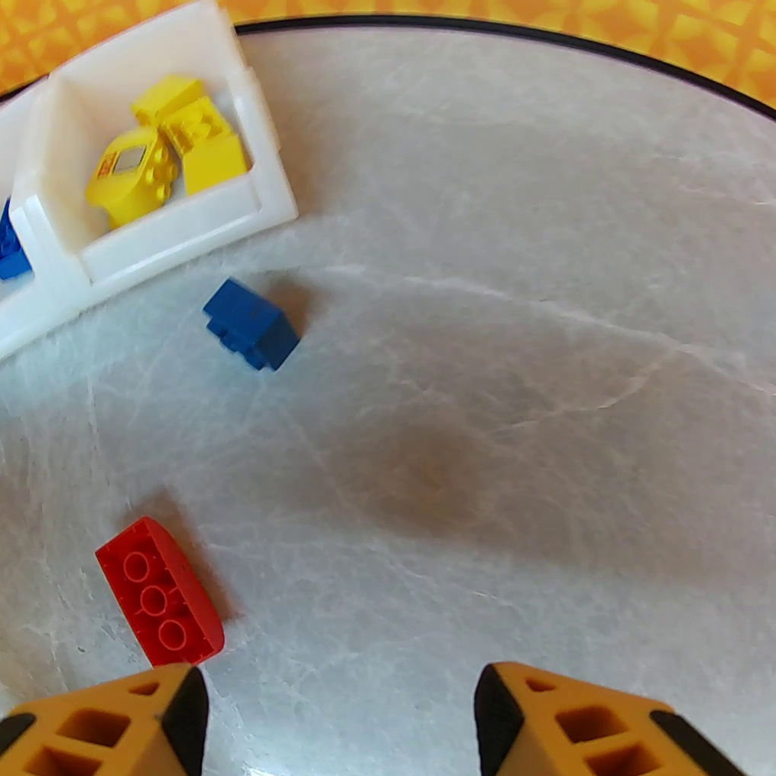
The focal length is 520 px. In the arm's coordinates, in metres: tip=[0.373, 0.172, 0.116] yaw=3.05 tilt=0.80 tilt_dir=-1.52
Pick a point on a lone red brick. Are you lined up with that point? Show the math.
Lone red brick: pixel (158, 602)
Going straight down, the gripper lands at: (375, 625)
Offset right in the image ~ -0.088 m
Offset up in the image ~ 0.008 m
Image right, in the arm's axes = (cos(yaw), sin(yaw)) = (cos(3.05), sin(3.05)) = (-0.996, 0.091)
Image up, in the arm's axes = (-sin(yaw), cos(yaw)) = (-0.091, -0.996)
Move = offset right * image right + offset up * image up = -0.088 * (-0.996, 0.091) + 0.008 * (-0.091, -0.996) = (0.087, -0.016) m
New position = tip + move = (0.373, 0.172) + (0.087, -0.016) = (0.460, 0.156) m
Distance to move = sqrt(0.087**2 + (-0.016)**2) = 0.088 m
Lined up (within 0.02 m)? 0.088 >= 0.02, so no
